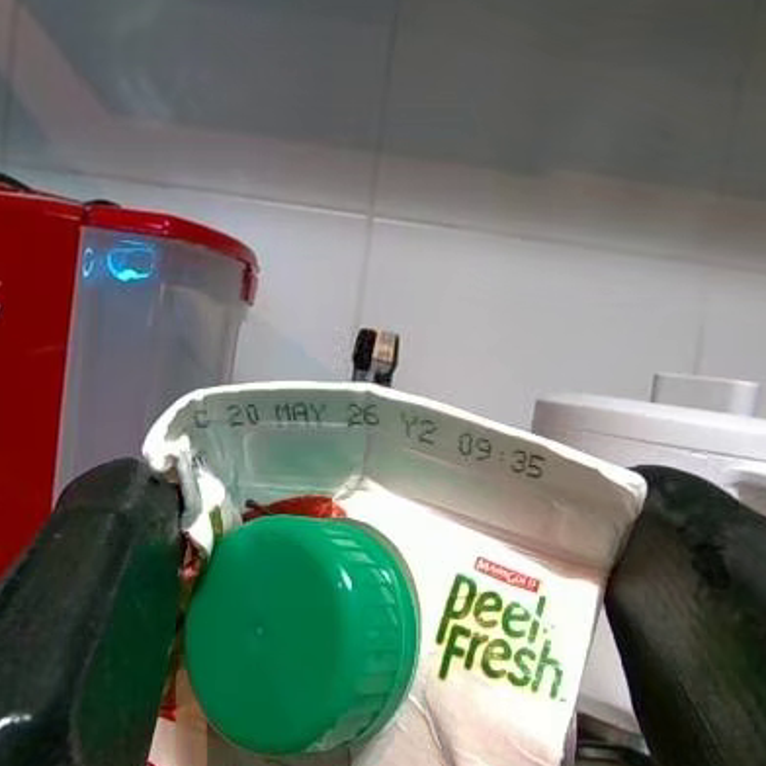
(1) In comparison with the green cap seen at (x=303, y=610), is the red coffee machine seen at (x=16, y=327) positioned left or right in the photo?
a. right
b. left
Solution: b.
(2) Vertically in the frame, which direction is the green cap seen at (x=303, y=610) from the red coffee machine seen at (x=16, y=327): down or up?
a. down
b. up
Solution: a.
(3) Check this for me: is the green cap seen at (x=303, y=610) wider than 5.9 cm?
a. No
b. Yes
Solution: a.
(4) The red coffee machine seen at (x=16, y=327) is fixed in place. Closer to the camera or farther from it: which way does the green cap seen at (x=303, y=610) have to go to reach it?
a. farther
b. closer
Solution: a.
